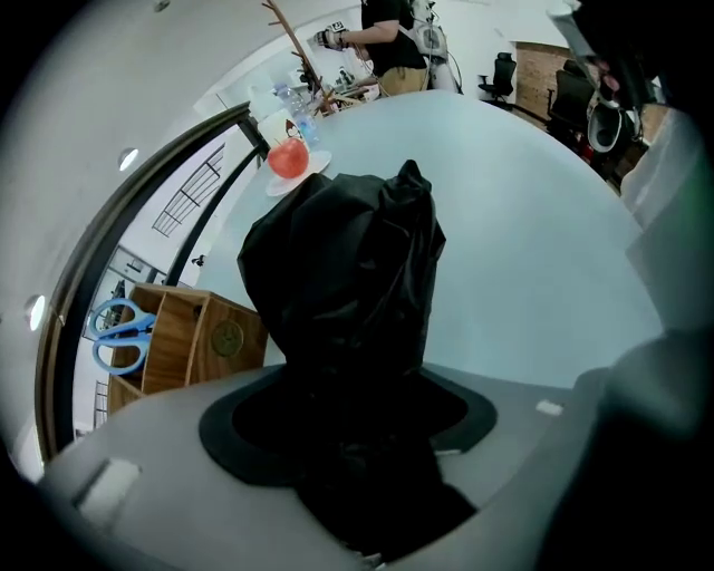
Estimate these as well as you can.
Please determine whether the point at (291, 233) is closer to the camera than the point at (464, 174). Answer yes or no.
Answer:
yes
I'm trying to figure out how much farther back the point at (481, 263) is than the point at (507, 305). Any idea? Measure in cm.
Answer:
2.1
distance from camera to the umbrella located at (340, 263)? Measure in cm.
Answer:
7.1
